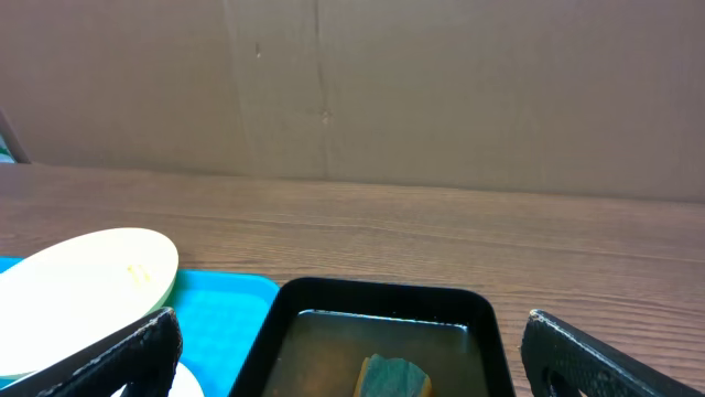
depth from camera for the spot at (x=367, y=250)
Its depth is about 0.453 meters.
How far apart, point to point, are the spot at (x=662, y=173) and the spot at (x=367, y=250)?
They're about 0.480 meters apart.
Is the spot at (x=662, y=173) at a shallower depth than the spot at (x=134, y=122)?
Yep.
